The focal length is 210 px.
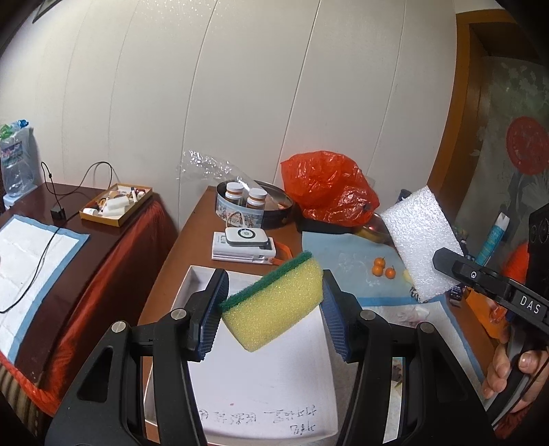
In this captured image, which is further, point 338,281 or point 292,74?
point 292,74

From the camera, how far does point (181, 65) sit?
1.900ft

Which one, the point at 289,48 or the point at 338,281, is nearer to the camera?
the point at 338,281

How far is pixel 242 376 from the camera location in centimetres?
25.5

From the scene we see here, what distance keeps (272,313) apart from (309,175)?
578mm

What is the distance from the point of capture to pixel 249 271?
47.0 centimetres

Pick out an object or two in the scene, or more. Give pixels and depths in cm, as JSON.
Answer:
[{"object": "shallow white cardboard box tray", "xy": [261, 388], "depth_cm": 24.4}, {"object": "light blue mat", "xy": [350, 274], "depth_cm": 53.7}, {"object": "round tin", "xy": [276, 219], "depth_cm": 64.3}, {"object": "white rectangular foam block", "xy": [420, 244], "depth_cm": 14.0}, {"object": "crumpled orange-red plastic bag", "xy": [329, 189], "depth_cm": 61.8}]

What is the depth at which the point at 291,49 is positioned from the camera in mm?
583

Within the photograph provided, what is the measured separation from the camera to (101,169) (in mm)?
742

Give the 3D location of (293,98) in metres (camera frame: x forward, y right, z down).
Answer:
(0.686, 0.080, -0.469)

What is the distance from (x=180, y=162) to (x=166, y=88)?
0.319 metres

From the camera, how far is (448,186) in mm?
768

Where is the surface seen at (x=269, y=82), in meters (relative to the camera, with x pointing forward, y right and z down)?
(0.650, -0.008, -0.521)

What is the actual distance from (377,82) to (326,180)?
0.525 m

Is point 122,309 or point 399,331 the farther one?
point 122,309

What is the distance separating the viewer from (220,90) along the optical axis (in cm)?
65.2

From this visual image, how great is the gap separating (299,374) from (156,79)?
1001mm

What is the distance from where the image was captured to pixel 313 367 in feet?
0.943
